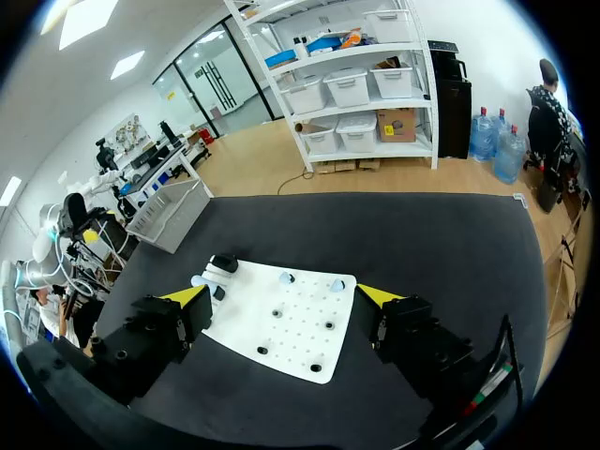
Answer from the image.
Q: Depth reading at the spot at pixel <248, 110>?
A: 3.53 metres
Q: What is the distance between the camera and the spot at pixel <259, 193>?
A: 1.96 metres
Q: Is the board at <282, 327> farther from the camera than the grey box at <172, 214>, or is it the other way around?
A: the grey box
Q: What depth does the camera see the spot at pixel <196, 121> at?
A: 3.99 metres
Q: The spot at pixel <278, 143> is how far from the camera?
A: 2.60 metres
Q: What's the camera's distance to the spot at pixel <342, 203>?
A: 0.38 metres
